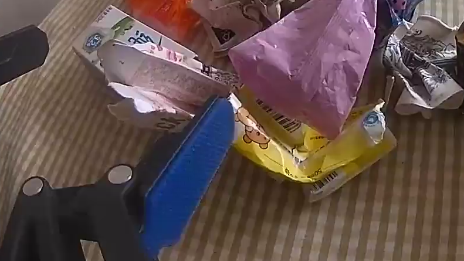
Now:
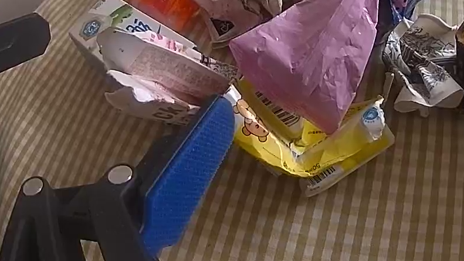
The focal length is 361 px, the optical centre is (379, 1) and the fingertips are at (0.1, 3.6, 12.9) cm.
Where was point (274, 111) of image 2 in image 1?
[275, 118]
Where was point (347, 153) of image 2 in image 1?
[349, 157]
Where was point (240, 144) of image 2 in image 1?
[242, 152]
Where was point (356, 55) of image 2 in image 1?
[355, 59]
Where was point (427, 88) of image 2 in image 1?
[427, 90]
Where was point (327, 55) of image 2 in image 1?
[325, 61]
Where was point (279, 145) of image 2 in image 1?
[281, 151]
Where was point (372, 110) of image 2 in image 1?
[372, 114]
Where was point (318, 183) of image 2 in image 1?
[321, 189]
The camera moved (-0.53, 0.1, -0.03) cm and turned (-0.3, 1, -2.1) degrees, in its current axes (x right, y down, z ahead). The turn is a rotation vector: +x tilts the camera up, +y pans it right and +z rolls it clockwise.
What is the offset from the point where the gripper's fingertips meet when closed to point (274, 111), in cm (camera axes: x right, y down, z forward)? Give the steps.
Match in image 1: (275, 118)
Lens distortion: noticeable, but triangulation still works here
With the camera's turn undone = (275, 118) rotated by (0.3, -1, 2.1) degrees = (264, 113)
Disparity in x = 264 - 274 = -10 px
Pixels from centre = 264 - 379 = -115 px
Depth = (focal length * move right - pixels from centre * move ahead) / disparity = (361 * (-0.53) - (-115) * (-0.03)) / (-10) = (-191.33 - 3.45) / (-10) = -194.78 / (-10) = 19.5 cm
Right of the camera: about -6.0 cm
Down from the camera: about 6.3 cm
Offset = (right, down, depth) - fingertips = (-6.0, 6.3, 19.5) - (0.1, 3.6, 12.9) = (-6.1, 2.7, 6.6) cm
If I closed now, would that point be between the fingertips? no
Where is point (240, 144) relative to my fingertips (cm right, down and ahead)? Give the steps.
Match in image 1: (242, 152)
Lens distortion: too large to triangulate
Depth: about 15.6 cm
Right of the camera: about -6.7 cm
Down from the camera: about 7.0 cm
Offset = (right, down, depth) - fingertips = (-6.7, 7.0, 15.6) - (0.1, 3.6, 12.9) = (-6.8, 3.4, 2.7) cm
If I closed now, would that point be between the fingertips? no
